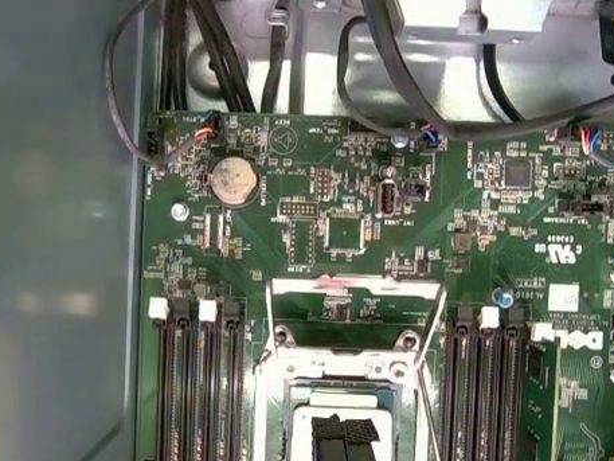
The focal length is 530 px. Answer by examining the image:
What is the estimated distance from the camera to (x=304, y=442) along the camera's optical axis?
22.4 cm

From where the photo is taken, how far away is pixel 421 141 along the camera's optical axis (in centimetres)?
23.1

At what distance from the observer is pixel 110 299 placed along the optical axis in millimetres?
210

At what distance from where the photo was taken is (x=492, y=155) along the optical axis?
0.756ft

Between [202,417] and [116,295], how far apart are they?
66 millimetres

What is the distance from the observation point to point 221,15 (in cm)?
25.1

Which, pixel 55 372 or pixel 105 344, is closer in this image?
pixel 55 372

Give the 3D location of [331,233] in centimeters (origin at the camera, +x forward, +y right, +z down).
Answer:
(23.2, 1.1, 0.1)

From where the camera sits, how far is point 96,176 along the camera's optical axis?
19.1 centimetres

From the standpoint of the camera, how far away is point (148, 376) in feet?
0.770

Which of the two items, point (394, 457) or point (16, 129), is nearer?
point (16, 129)

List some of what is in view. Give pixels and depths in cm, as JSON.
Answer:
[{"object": "cover", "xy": [300, 286], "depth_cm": 23.2}]

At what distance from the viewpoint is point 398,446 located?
9.06 inches

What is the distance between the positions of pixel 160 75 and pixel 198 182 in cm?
5.5

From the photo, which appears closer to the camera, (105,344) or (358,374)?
(105,344)

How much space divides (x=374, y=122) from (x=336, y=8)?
62mm

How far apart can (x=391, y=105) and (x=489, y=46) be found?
1.96 inches

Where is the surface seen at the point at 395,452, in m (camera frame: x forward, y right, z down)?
(0.229, 0.039, 0.096)
